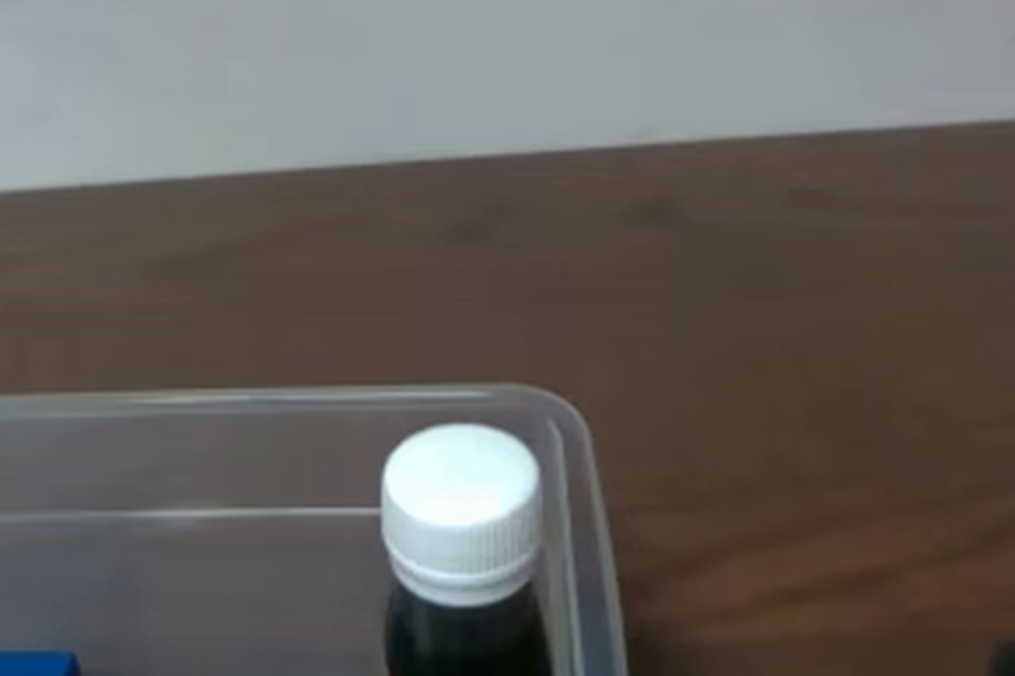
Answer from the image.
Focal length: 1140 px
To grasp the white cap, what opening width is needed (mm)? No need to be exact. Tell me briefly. 26 millimetres wide.
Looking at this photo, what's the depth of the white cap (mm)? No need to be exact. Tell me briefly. It's 199 millimetres away.
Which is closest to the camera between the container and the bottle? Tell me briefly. The nearer one is the bottle.
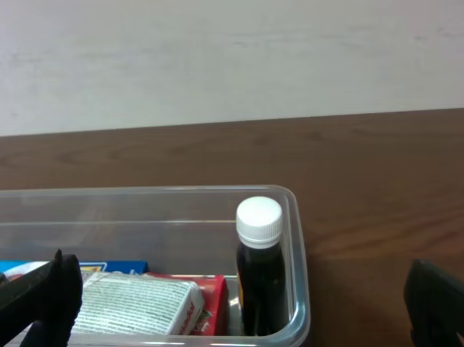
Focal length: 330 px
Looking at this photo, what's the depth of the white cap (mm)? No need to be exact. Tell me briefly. It's 198 millimetres away.
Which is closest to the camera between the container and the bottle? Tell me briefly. The nearer one is the bottle.
